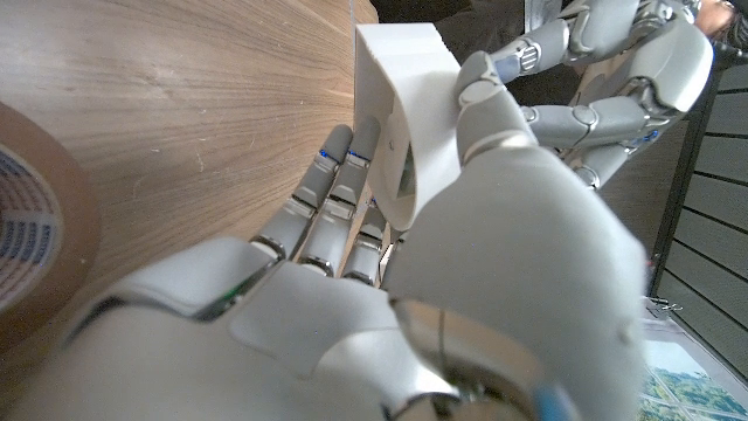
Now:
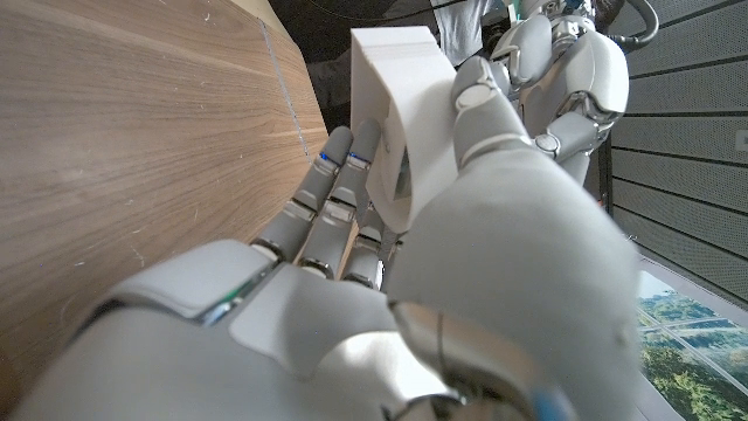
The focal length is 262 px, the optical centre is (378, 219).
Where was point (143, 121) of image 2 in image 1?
[228, 42]
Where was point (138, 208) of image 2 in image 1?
[208, 120]
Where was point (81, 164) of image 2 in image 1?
[173, 65]
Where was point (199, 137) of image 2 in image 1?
[270, 73]
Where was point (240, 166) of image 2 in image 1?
[298, 112]
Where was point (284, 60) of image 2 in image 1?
[361, 22]
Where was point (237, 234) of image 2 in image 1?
[282, 173]
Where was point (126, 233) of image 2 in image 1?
[195, 138]
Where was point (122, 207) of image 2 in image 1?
[196, 114]
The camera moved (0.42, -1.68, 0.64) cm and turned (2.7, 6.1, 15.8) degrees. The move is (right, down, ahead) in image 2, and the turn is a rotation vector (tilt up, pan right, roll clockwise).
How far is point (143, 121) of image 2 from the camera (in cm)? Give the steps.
Same point in image 1: (228, 42)
Lens distortion: small, but non-square pixels can throw off triangulation
Depth ≈ 24.7 cm
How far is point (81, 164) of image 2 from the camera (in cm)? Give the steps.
Same point in image 1: (173, 65)
Lens distortion: small, but non-square pixels can throw off triangulation
Depth ≈ 19.4 cm
